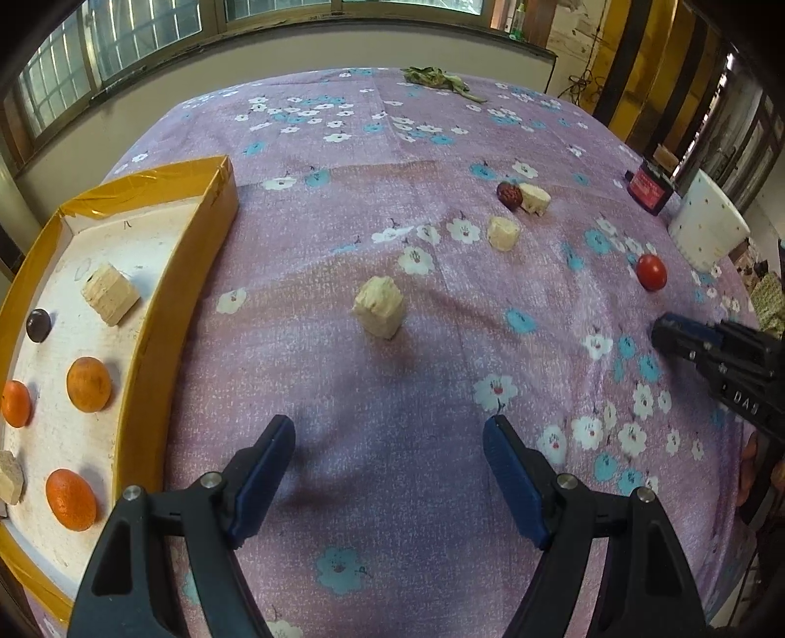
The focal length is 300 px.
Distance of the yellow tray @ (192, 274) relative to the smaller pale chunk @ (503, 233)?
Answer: 7.2 inches.
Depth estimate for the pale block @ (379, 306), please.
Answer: 5.2 inches.
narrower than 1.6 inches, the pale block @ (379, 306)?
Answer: Yes.
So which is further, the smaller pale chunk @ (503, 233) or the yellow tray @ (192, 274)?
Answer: The smaller pale chunk.
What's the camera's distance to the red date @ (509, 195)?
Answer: 7.4 inches.
